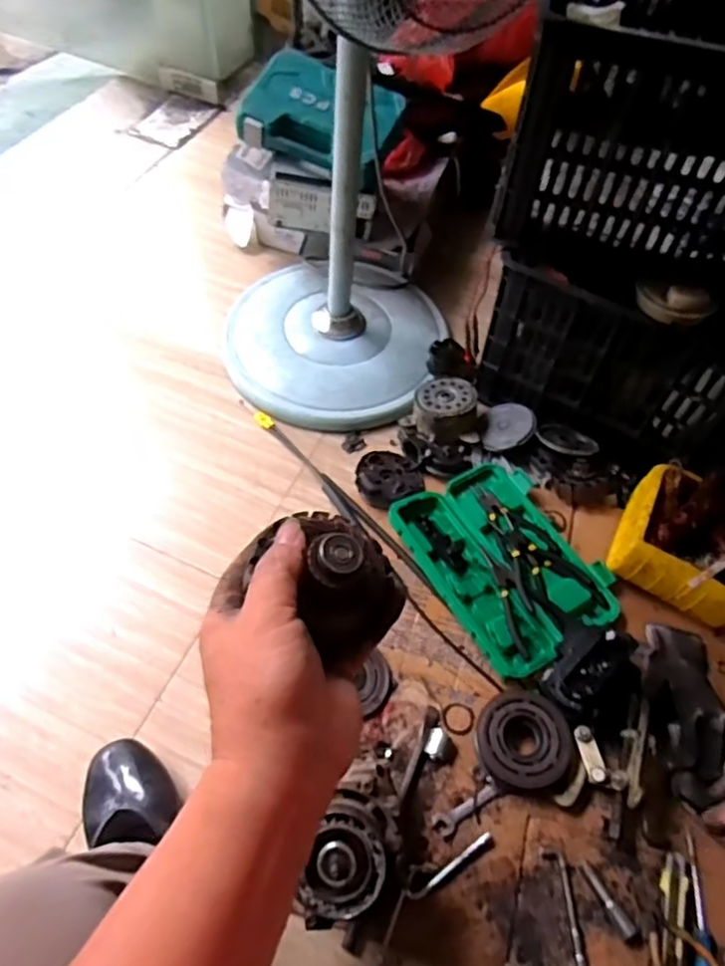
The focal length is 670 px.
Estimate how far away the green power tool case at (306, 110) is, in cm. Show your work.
Opposite edges: (249, 86), (392, 145)
True span ≈ 25.3 cm
Span in the image = √((392 − 249)² + (145 − 86)²) = 155 px
Distance from the camera = focal length × true span ÷ span in the image = 670 × 25.3 ÷ 155 = 109.4 cm
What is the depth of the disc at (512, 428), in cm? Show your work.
Opposite edges: (484, 429), (536, 429)
True span ≈ 8.0 cm
Span in the image = 536 − 484 = 52 px
Distance from the camera = focal length × true span ÷ span in the image = 670 × 8.0 ÷ 52 = 103.1 cm
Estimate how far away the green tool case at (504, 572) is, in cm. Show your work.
Opposite edges: (425, 491), (547, 667)
True span ≈ 29.7 cm
Span in the image = √((547 − 425)² + (667 − 491)²) = 214 px
Distance from the camera = focal length × true span ÷ span in the image = 670 × 29.7 ÷ 214 = 93.0 cm
